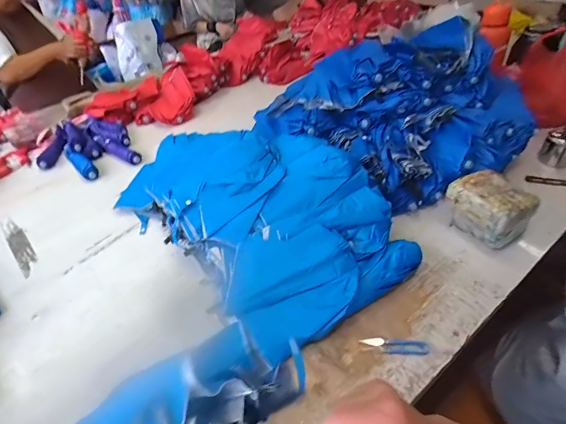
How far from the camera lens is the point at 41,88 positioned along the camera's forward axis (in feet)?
5.863

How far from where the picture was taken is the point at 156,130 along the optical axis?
55.75 inches

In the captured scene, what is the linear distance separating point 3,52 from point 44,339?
5.123ft

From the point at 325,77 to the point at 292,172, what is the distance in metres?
0.444

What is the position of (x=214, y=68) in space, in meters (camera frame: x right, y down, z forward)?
(-0.321, -0.666, 1.620)

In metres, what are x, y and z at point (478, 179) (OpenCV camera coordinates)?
(0.438, -0.072, 0.777)

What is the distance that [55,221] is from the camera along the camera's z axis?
104.9 cm

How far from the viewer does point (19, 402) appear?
25.10 inches

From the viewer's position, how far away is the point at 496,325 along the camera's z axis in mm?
1449

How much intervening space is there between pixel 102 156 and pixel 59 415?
3.029ft

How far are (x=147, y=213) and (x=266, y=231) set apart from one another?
43.3 centimetres

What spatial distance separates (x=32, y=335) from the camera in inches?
29.34

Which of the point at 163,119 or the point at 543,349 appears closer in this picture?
the point at 543,349

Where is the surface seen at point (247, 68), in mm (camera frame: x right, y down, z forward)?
(-178, -726, 1753)

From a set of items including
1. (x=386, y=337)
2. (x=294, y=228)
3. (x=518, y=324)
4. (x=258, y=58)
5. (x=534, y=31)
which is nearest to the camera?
(x=386, y=337)

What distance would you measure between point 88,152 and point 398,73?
43.59 inches

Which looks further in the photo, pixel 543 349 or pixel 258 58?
pixel 258 58

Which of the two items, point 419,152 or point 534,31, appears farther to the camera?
point 534,31

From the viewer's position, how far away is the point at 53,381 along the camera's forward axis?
0.664m

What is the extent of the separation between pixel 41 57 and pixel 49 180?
0.885 metres

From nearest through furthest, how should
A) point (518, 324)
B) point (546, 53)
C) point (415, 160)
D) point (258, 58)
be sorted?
1. point (415, 160)
2. point (546, 53)
3. point (518, 324)
4. point (258, 58)

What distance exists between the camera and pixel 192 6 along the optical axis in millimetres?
2418

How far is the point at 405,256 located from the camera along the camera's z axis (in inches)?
28.49
